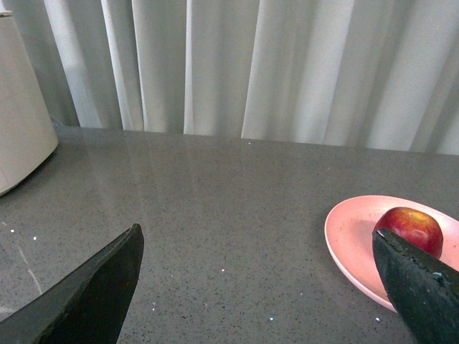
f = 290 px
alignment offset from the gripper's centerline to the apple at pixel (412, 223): right by 0.224 m / down by 0.164 m
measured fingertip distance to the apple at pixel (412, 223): 0.345 m
